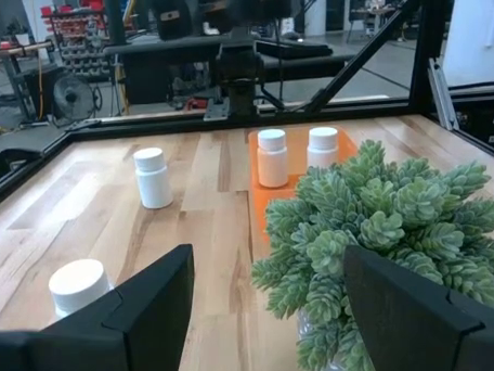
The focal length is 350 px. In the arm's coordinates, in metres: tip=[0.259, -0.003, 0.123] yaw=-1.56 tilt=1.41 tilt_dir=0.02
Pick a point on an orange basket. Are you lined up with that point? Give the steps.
Orange basket: at (296, 142)
Where the gripper would land if it went straight down: below the picture
Offset right in the picture ≈ 0.066 m
Offset up in the picture ≈ 0.394 m
Picture right, in the arm's axes = (cos(yaw), sin(yaw)) = (cos(-1.56), sin(-1.56)) = (0.011, -1.000)
Picture up, in the arm's axes = (-sin(yaw), cos(yaw)) = (1.000, 0.011)
Move = offset right · picture right + offset up · picture up = 0.066 · (0.011, -1.000) + 0.394 · (1.000, 0.011) = (0.395, -0.062) m
New position = tip + move = (0.259, -0.003) + (0.395, -0.062) = (0.654, -0.065) m
Distance to move = √(0.395² + (-0.062)²) = 0.400 m
Lined up (within 0.02 m)? 0.400 ≥ 0.02, so no
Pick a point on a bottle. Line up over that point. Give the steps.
Bottle: at (272, 152)
Where the gripper would land if it went straight down: below the picture
Offset right in the picture ≈ 0.024 m
Offset up in the picture ≈ 0.296 m
Picture right, in the arm's axes = (cos(yaw), sin(yaw)) = (cos(-1.56), sin(-1.56)) = (0.011, -1.000)
Picture up, in the arm's axes = (-sin(yaw), cos(yaw)) = (1.000, 0.011)
Move = offset right · picture right + offset up · picture up = 0.024 · (0.011, -1.000) + 0.296 · (1.000, 0.011) = (0.296, -0.021) m
New position = tip + move = (0.259, -0.003) + (0.296, -0.021) = (0.555, -0.024) m
Distance to move = √(0.296² + (-0.021)²) = 0.297 m
Lined up already (within 0.02 m)? 0.297 ≥ 0.02, so no
